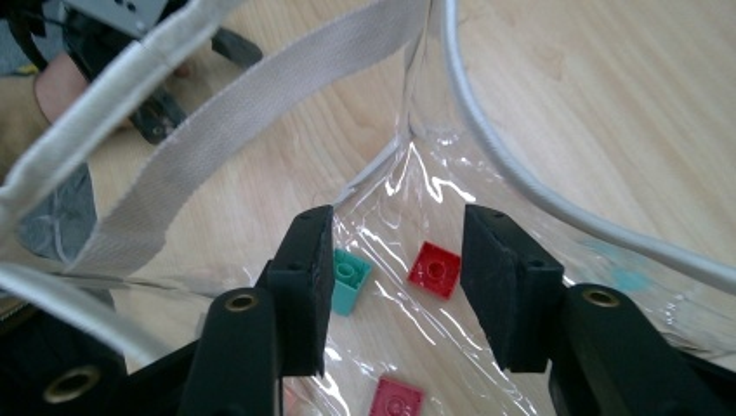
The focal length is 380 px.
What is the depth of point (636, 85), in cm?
30.3
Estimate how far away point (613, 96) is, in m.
0.30
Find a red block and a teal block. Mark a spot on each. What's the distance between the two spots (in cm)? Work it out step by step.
Red block: at (436, 269), depth ≈ 26.2 cm
Teal block: at (348, 281), depth ≈ 26.8 cm
Gap across the image ≈ 6.2 cm
Depth gap = 26.8 − 26.2 = 0.6 cm
Straight-line distance = √(gap across the image² + depth gap²) = √(6.2² + 0.6²) = 6.2 cm
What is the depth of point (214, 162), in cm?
16.7
